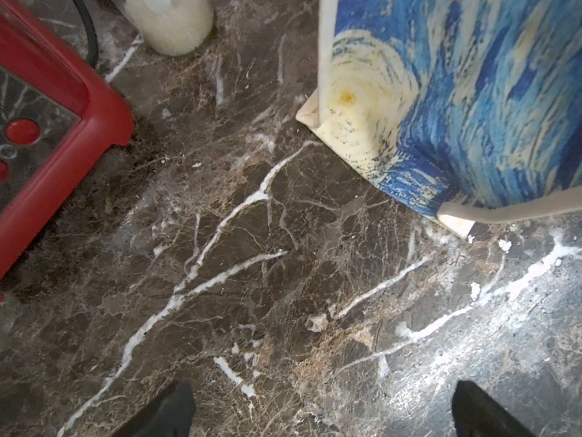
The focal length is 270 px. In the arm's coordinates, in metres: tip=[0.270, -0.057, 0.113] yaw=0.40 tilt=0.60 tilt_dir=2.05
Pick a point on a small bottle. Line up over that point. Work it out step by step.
Small bottle: pixel (173, 24)
Where the gripper would land: (331, 332)
Error right in the image ≈ -0.117 m
Error up in the image ≈ 0.213 m
Image right, in the arm's axes = (cos(yaw), sin(yaw)) = (cos(0.40), sin(0.40)) = (0.921, 0.389)
Image up, in the arm's axes = (-sin(yaw), cos(yaw)) = (-0.389, 0.921)
Move = error right * image right + error up * image up = -0.117 * (0.921, 0.389) + 0.213 * (-0.389, 0.921) = (-0.191, 0.151) m
Goal = tip + move = (0.270, -0.057) + (-0.191, 0.151) = (0.079, 0.094) m
Distance to move = sqrt((-0.191)^2 + 0.151^2) = 0.243 m
Lined up before the move (within 0.02 m)? 0.243 >= 0.02, so no
